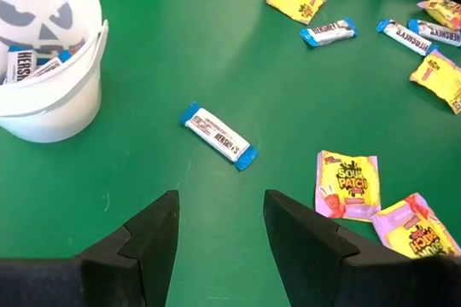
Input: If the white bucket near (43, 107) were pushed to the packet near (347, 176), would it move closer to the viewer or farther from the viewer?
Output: farther
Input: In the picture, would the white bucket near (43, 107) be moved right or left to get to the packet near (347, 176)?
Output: right
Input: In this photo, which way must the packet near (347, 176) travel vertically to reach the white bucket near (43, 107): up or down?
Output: up
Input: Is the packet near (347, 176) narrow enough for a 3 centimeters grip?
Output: Nope
